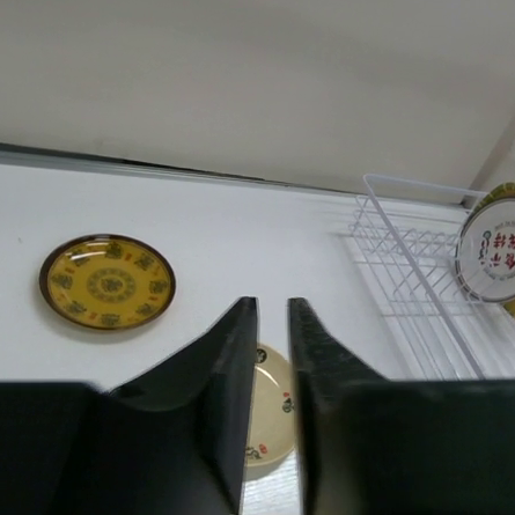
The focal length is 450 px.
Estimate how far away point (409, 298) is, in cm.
70.9
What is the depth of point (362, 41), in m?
0.70
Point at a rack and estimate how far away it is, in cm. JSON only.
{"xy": [453, 336], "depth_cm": 68.2}
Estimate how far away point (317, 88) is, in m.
0.74
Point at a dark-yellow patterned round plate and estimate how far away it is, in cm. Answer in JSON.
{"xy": [105, 282], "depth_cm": 51.1}
